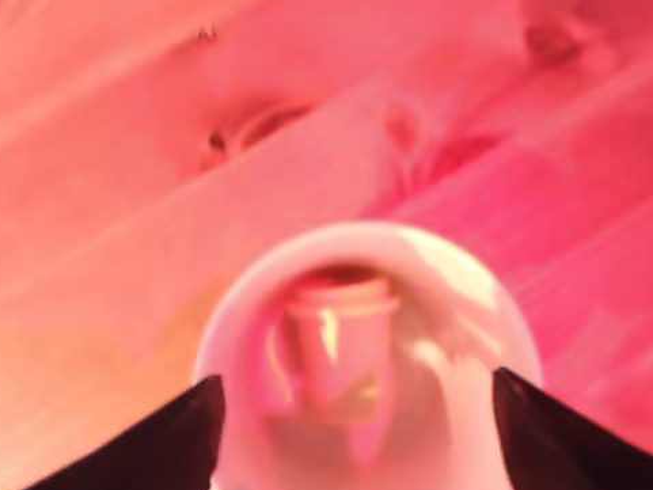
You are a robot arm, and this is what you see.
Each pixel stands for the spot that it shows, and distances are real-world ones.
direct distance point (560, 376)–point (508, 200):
2.7 inches
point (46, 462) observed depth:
8.5 inches
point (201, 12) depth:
9.3 inches
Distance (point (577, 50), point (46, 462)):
9.9 inches
